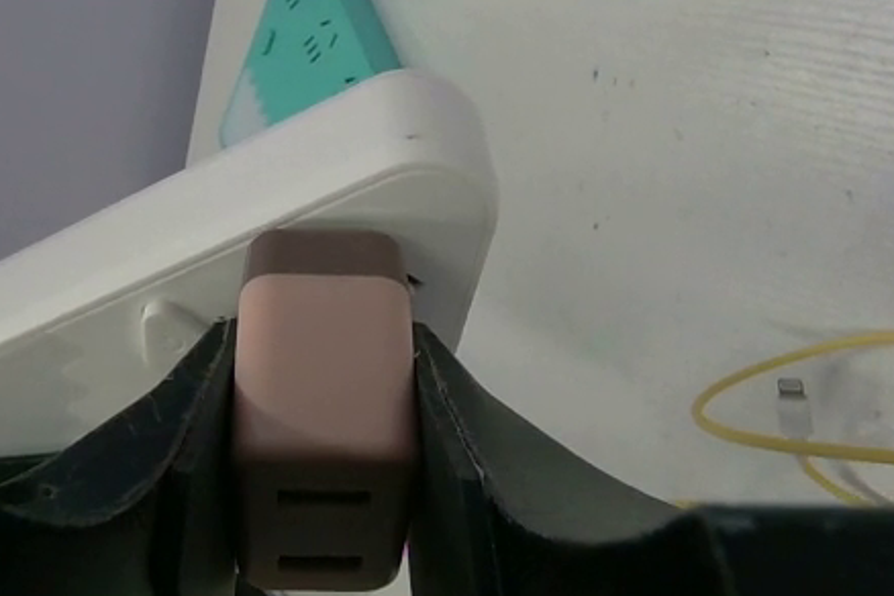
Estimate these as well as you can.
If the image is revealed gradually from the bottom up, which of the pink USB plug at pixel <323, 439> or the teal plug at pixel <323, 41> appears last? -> The teal plug.
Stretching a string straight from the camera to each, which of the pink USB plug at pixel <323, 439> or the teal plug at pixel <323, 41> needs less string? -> The pink USB plug.
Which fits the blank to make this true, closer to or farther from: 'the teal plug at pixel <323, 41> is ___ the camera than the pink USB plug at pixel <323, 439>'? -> Farther from.
